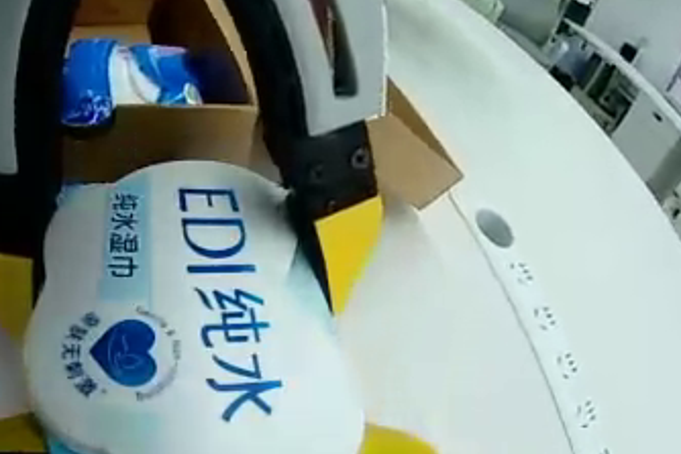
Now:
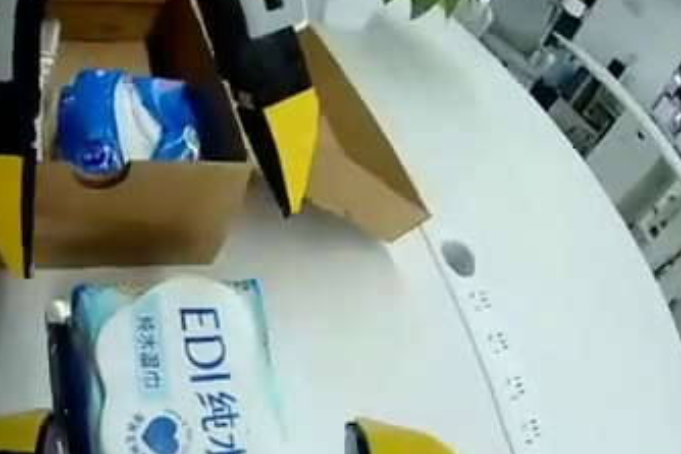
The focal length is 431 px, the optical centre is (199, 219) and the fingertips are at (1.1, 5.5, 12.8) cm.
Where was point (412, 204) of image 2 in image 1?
[442, 159]
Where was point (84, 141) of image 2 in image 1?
[74, 102]
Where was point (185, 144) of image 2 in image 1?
[185, 100]
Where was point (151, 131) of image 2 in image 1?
[149, 93]
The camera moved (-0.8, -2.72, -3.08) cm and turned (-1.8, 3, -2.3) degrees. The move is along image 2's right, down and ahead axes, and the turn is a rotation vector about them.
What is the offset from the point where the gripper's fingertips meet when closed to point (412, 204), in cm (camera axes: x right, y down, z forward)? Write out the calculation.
Match in image 1: (442, 159)
Lens distortion: too large to triangulate
Estimated depth ≈ 26.1 cm
Right of the camera ≈ 14.1 cm
Down from the camera ≈ -1.0 cm
Offset = (right, down, depth) - fingertips = (14.1, -1.0, 26.1) - (1.1, 5.5, 12.8) = (13.0, -6.5, 13.3) cm
Would the fingertips close on that exact spot? no
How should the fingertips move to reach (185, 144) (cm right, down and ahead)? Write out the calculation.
Match in image 1: (185, 100)
Lens distortion: small
Without the rotation = (185, 100) rotated by (1.8, -3, 2.3) degrees = (167, 84)
Disparity in y = 84 - 144 = -60 px
Pixels from centre = 84 - 219 = -135 px
Depth = (focal length × move down - pixels from centre × move ahead) / disparity = (431 × (-2.72) - (-135) × (-3.08)) / (-60) = (-1172.32 - 415.8) / (-60) = -1588.12 / (-60) = 26.5 cm
Right of the camera = (x - centre x) × depth / focal length = (185 - 199) × 26.5 / 431 = -0.9 cm
Down from the camera = (y - centre y) × depth / focal length = (144 - 219) × 26.5 / 431 = -4.6 cm
Offset = (right, down, depth) - fingertips = (-0.9, -4.6, 26.5) - (1.1, 5.5, 12.8) = (-2.0, -10.1, 13.7) cm
Would the fingertips close on that exact spot? no
